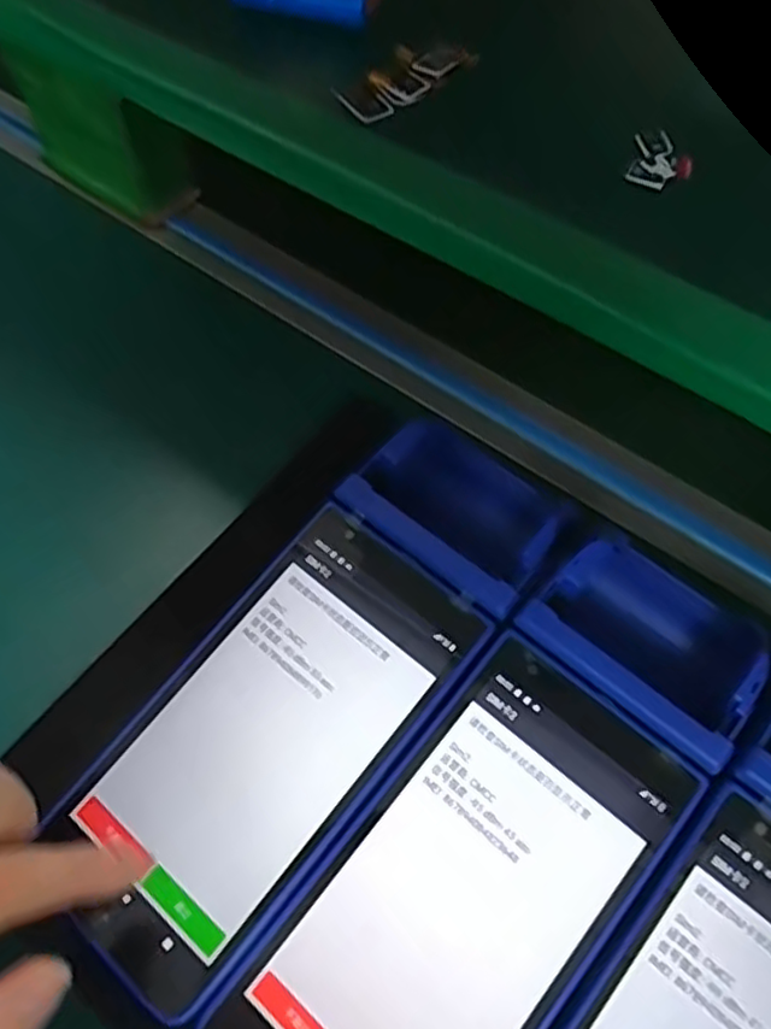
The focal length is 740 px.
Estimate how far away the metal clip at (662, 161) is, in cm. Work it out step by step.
Edge pixels: (623, 173), (692, 173)
Physical size ≈ 2.7 cm
Size in the image = 692 - 623 = 69 px
Distance from the camera = focal length * physical size / size in the image = 740 * 2.7 / 69 = 29.0 cm
